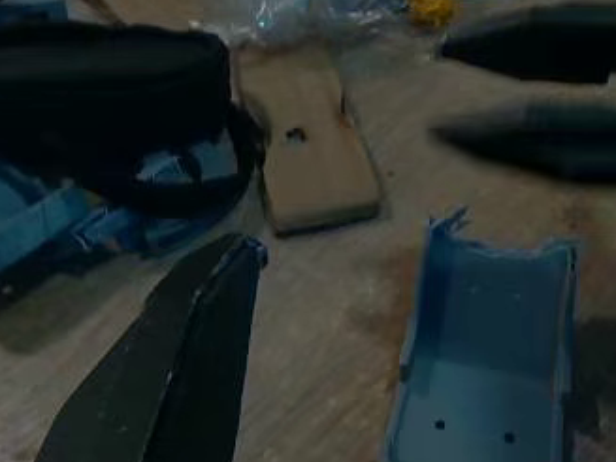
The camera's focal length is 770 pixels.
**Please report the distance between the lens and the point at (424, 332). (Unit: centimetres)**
Approximately 24.1 cm

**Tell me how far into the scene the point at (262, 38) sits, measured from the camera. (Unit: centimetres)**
Approximately 36.9 cm

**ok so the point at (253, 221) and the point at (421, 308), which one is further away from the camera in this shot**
The point at (253, 221)

